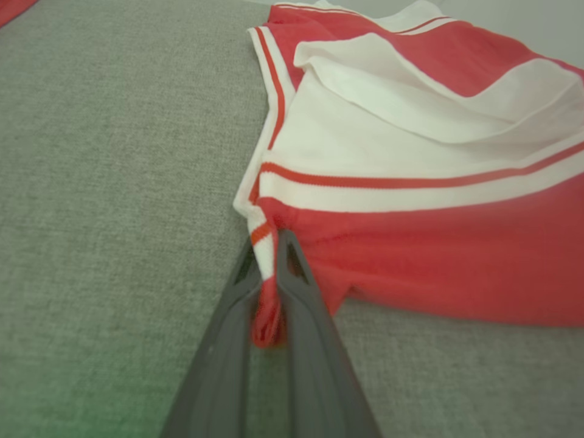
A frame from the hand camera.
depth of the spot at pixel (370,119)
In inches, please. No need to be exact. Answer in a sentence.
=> It's about 6 inches away.
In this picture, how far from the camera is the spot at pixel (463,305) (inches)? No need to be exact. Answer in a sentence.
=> It's 4 inches away.
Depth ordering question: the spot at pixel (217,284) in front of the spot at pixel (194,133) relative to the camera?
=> Yep
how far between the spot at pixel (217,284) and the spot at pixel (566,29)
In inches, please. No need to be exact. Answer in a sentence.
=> They're about 25 inches apart.
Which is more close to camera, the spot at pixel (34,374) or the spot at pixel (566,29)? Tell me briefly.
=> Going with the spot at pixel (34,374).
